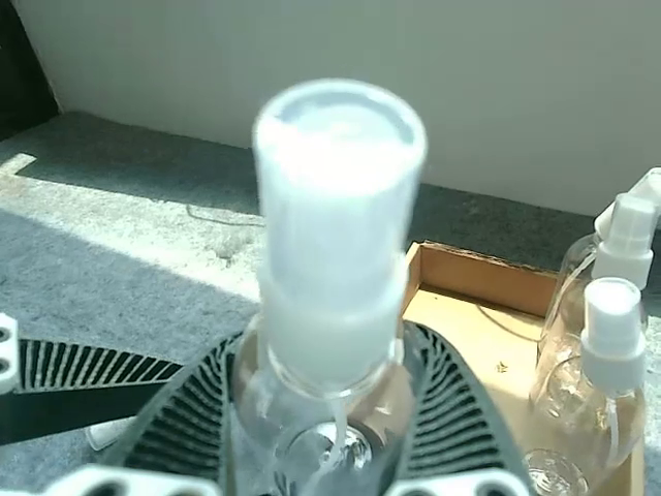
> Would the bottle at column 311, row 419 be more than 16 centimeters from the camera in this shot? (Y/N)
N.
> From the camera, how far is the spot at column 348, row 81? Answer in centimeters. Number only.
45.7
> how far away is the spot at column 414, row 270 from the camera in this shot
Answer in centimeters. Number only.
35.0
> Depth estimate for the spot at column 147, row 63, please. Answer in centimeters. Number only.
56.1
> As seen in the photo, which lies farther from the camera: the spot at column 177, row 314 or the spot at column 174, row 105?
spot at column 174, row 105
> Could you check if the spot at column 193, row 44 is closer to the camera than 70 centimeters? (Y/N)
Y.
> Please tell me the depth of the spot at column 140, row 127 as seen from the camera. Answer in centimeters. Number only.
62.3
